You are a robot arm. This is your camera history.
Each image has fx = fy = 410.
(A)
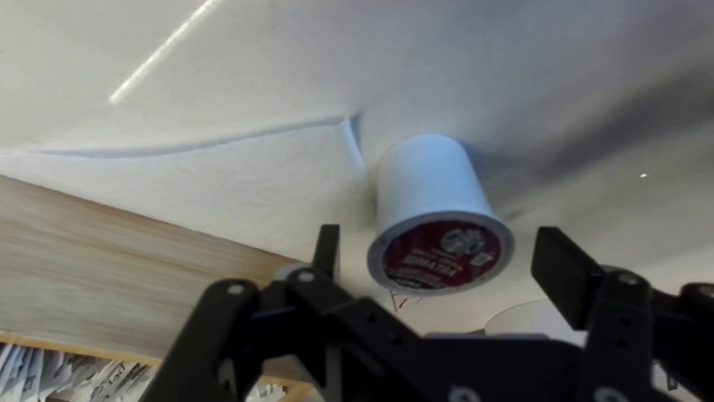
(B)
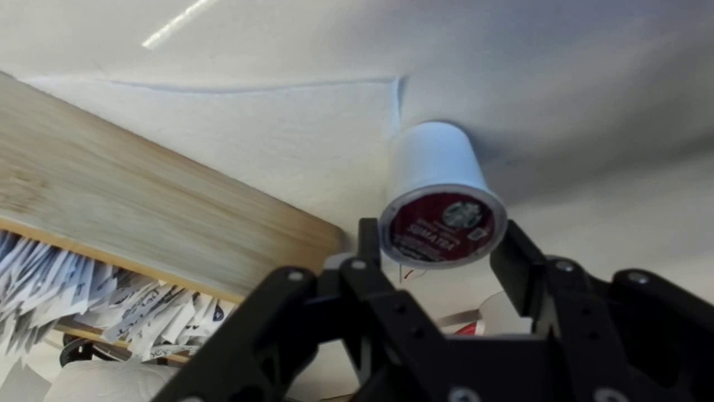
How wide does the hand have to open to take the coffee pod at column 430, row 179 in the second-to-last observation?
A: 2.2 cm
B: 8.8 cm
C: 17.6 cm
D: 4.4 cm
D
